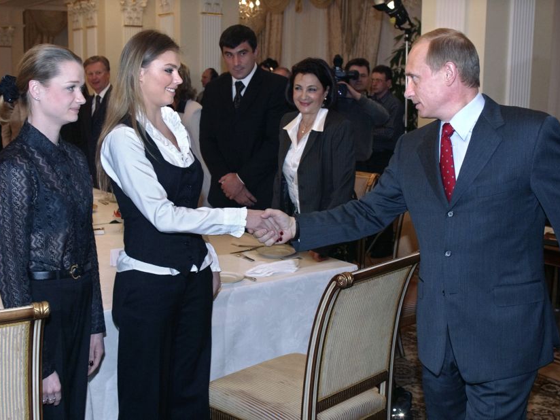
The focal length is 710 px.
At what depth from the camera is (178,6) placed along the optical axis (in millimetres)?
8557

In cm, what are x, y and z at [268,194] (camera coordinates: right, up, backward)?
(-7, 10, -435)

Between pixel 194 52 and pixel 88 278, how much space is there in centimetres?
684

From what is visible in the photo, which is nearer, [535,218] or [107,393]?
[535,218]

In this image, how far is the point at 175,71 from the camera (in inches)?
92.6

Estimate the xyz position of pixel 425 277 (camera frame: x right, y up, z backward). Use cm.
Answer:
(44, -20, -215)

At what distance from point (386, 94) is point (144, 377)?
5.10 metres

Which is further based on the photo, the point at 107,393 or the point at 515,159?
the point at 107,393

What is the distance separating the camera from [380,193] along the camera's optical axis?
2435mm

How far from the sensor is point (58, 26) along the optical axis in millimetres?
18660

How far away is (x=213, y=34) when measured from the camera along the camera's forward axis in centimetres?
864

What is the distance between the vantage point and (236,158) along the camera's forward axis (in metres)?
4.44

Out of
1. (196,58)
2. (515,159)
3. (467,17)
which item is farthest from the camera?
(196,58)

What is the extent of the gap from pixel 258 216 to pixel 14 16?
50.6 ft

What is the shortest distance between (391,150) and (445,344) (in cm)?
464

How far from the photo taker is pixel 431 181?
2115mm

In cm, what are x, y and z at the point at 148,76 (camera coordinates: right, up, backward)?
(-42, 43, -230)

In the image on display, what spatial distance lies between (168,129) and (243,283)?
0.69m

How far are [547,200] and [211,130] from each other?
288 cm

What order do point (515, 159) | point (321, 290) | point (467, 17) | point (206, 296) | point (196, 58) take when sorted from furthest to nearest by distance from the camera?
point (196, 58) > point (467, 17) > point (321, 290) > point (206, 296) > point (515, 159)

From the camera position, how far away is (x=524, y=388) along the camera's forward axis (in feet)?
6.72

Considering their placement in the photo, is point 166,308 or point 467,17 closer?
point 166,308

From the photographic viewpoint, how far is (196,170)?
2.40 metres
